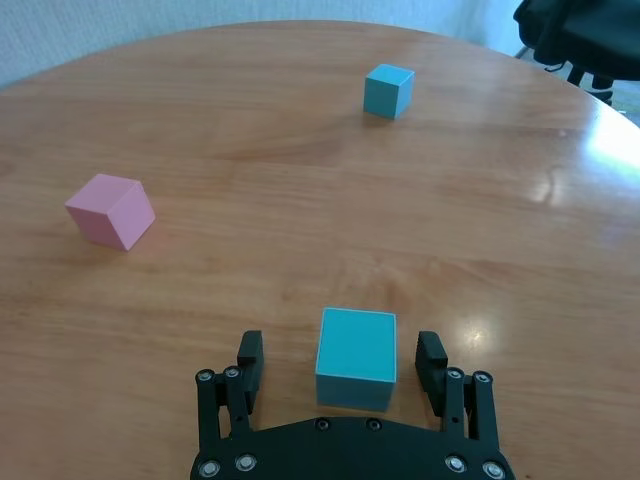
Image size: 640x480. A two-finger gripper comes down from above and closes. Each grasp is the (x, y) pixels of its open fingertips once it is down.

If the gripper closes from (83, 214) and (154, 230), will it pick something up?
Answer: Yes

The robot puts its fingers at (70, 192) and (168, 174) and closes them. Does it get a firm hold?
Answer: No

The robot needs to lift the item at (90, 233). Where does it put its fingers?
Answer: [[68, 252], [148, 190]]

